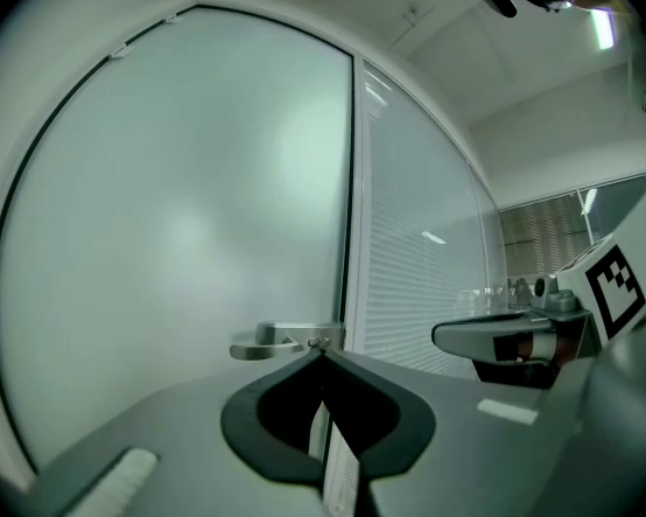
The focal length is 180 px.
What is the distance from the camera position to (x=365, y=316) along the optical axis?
1.244 ft

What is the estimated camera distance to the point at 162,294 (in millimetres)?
224

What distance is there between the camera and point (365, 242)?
412 millimetres

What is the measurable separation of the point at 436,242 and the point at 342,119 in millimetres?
562

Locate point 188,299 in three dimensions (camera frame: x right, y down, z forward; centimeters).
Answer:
(-22.4, 6.5, 24.4)

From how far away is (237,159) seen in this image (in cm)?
31.8

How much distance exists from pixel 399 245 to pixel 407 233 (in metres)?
0.064

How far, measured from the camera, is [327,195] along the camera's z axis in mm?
410

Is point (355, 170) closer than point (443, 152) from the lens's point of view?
Yes

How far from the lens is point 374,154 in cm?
51.5

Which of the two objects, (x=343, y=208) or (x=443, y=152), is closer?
(x=343, y=208)

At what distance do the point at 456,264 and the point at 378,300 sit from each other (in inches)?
23.27

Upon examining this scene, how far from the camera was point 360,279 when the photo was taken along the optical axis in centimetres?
38.8

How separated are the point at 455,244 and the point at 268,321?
34.60 inches

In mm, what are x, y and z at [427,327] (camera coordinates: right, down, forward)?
(353, 228, 518)

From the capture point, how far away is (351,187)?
44.0 centimetres

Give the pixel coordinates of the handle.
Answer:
(286, 341)

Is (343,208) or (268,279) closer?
(268,279)
